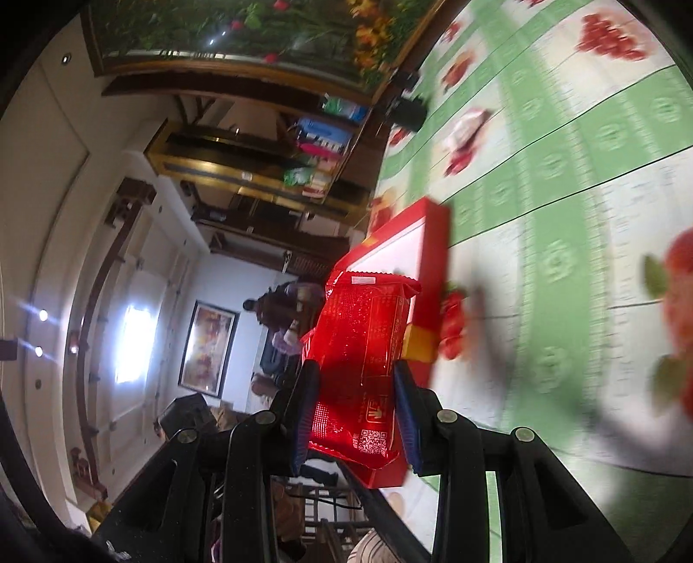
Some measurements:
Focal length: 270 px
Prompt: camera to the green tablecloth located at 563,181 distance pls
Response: 0.1 m.

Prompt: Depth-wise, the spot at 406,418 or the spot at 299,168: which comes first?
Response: The spot at 406,418.

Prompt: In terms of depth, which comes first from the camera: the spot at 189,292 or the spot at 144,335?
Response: The spot at 144,335.

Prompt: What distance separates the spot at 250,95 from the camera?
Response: 1.2 m.

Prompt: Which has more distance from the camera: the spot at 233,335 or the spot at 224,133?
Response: The spot at 233,335.

